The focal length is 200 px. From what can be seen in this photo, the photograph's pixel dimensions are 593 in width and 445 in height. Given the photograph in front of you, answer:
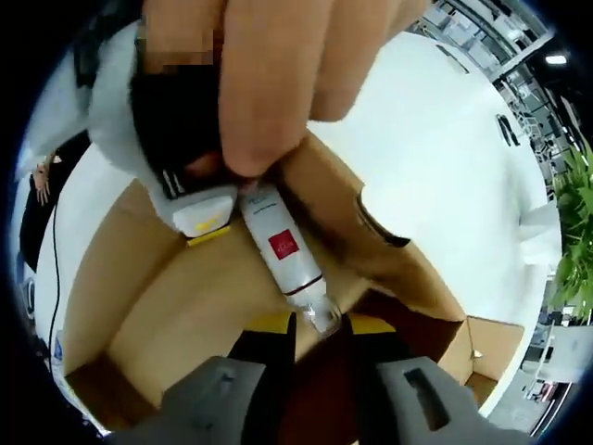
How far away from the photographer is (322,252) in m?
0.16

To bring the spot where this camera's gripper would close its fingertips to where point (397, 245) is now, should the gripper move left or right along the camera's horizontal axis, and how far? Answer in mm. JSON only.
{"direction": "right", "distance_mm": 26}

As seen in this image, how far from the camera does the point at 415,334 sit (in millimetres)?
99

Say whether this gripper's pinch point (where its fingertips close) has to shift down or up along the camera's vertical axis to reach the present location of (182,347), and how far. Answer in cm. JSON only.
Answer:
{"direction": "down", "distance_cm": 5.0}

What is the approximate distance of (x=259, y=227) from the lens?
0.12 m

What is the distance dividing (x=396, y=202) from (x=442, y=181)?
0.09 m

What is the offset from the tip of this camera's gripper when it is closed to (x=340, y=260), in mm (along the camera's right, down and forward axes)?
(14, -26, 31)

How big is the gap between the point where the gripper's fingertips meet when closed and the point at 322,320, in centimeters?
1.1

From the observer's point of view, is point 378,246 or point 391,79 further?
point 391,79

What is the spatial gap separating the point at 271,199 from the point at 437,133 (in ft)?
0.86

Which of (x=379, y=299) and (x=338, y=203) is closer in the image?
(x=338, y=203)

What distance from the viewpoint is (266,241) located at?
12.2 cm

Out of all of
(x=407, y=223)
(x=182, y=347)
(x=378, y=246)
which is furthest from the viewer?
(x=407, y=223)

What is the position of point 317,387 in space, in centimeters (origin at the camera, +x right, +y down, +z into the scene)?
(0.5, 12.5, 11.3)

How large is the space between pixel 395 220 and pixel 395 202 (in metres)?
0.02

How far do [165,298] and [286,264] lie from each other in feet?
0.38

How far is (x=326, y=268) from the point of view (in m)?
0.15

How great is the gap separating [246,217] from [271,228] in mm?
18

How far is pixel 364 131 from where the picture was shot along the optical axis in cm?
18.9

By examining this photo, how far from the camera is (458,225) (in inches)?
7.74

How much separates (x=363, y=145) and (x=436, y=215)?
4.51 inches

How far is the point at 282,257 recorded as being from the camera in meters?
0.12

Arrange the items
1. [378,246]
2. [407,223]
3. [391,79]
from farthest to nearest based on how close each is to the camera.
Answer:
[391,79], [407,223], [378,246]

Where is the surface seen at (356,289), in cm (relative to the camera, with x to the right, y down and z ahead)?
(3.9, 5.4, 15.7)

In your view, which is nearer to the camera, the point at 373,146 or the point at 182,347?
the point at 182,347

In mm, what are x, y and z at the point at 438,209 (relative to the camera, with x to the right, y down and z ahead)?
(149, -18, 192)

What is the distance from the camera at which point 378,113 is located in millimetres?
200
